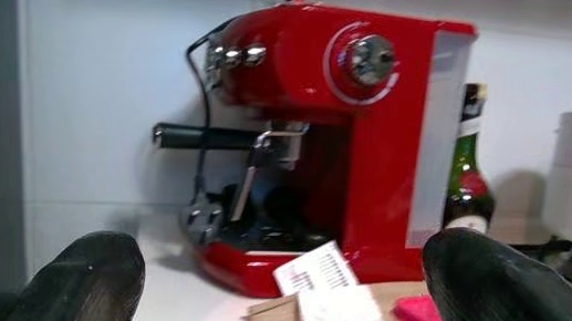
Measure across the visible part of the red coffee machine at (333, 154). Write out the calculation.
Real span ≈ 30.8 cm
Edge pixels: (156, 125), (447, 174)
Apparent span = √((447 − 156)² + (174 − 125)²) = 295 px
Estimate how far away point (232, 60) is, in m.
0.429
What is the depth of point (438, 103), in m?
0.440
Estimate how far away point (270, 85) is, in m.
0.410
